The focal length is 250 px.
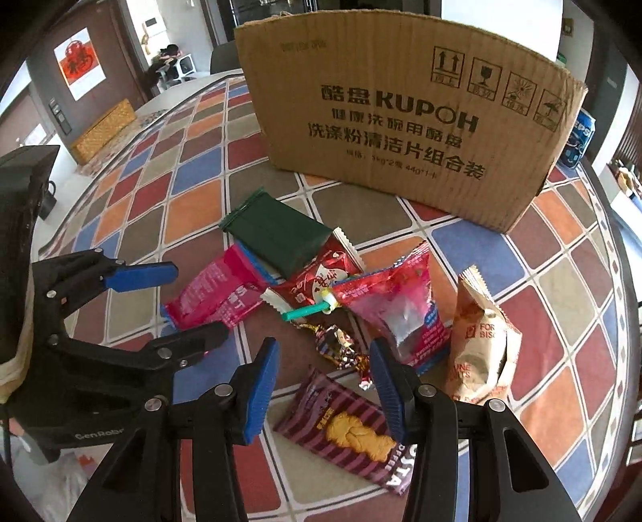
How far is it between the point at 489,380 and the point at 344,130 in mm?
178

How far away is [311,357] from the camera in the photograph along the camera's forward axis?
0.144m

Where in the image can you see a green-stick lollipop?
(305,311)

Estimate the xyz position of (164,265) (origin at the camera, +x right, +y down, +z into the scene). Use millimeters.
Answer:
(-117, -8, 155)

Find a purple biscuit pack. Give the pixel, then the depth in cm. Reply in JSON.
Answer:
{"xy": [349, 430], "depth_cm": 11.4}

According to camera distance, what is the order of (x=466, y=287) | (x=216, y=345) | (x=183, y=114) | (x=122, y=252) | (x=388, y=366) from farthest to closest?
(x=183, y=114), (x=122, y=252), (x=216, y=345), (x=466, y=287), (x=388, y=366)

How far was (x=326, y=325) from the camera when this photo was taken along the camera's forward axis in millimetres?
144

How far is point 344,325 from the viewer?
0.151 meters

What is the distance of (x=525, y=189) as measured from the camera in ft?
0.397

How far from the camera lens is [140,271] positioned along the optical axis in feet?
0.452

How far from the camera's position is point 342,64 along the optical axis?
109 millimetres

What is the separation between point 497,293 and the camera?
0.488 feet

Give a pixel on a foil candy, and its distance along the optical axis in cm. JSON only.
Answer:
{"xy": [341, 349], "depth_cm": 12.8}

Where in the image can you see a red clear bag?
(401,309)

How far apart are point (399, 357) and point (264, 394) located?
70 mm

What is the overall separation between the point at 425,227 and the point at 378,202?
0.045 metres

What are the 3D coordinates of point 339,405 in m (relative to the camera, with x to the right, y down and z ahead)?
(0.008, 0.070, 0.121)

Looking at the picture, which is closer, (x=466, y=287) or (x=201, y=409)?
(x=201, y=409)

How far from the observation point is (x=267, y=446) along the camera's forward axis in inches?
4.69

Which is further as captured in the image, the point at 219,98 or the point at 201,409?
the point at 219,98

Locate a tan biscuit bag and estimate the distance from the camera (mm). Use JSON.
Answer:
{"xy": [482, 341], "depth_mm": 94}

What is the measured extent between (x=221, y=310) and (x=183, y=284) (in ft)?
0.194

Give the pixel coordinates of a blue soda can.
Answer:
(580, 139)
